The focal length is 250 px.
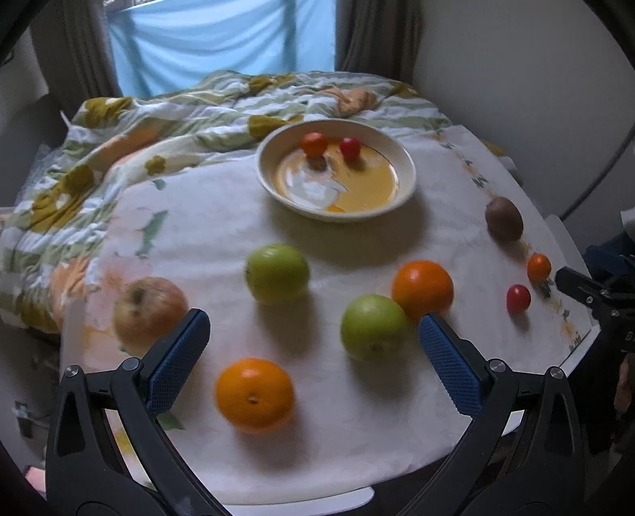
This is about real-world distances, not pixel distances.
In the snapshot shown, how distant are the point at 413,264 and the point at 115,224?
37.0 centimetres

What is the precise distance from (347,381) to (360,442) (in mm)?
55

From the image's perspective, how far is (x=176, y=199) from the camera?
28.5cm

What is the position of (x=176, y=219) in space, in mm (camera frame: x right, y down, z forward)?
(-172, -45, 267)

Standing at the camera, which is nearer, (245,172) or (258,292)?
(258,292)

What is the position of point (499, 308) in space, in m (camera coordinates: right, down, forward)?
(0.198, 0.059, 0.216)

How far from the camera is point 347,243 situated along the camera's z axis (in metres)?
0.255

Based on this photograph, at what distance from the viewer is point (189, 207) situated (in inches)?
10.95

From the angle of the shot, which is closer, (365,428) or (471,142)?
(365,428)

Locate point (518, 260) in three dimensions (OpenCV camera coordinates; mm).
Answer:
(263, 8, 249)

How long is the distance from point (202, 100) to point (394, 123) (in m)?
0.702

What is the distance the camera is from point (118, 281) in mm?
219

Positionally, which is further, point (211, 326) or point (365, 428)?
point (211, 326)

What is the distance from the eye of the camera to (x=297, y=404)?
174mm

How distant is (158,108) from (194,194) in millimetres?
654

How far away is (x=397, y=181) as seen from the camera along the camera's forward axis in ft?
0.964

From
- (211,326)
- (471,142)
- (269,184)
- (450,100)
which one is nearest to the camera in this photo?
(211,326)

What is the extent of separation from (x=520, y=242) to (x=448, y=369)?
1.003ft

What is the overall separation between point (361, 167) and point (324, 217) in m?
0.129

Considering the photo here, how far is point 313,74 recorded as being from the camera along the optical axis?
0.976 m

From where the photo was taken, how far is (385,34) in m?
0.913

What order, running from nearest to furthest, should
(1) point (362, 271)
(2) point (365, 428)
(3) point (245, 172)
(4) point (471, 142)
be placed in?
(2) point (365, 428) < (1) point (362, 271) < (3) point (245, 172) < (4) point (471, 142)

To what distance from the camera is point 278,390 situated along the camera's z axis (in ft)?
0.475
